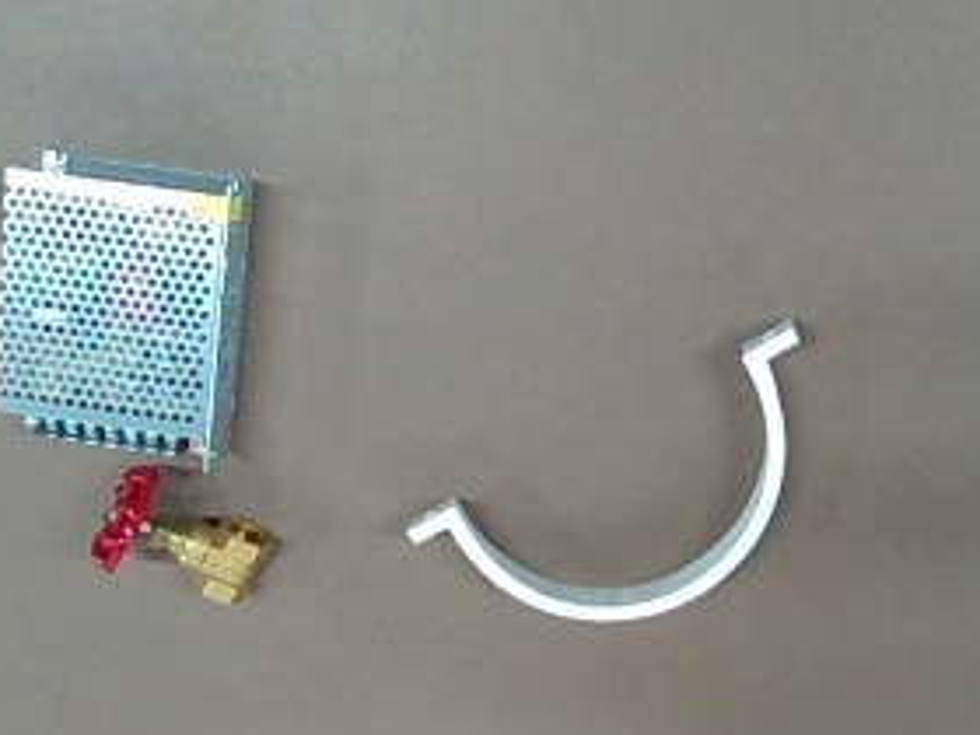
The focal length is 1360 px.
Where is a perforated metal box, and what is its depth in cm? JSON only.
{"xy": [120, 253], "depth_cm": 58.8}
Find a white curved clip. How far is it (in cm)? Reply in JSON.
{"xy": [603, 603], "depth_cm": 62.9}
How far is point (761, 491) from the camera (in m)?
0.611
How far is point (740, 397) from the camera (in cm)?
62.4
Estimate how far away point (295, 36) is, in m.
0.599
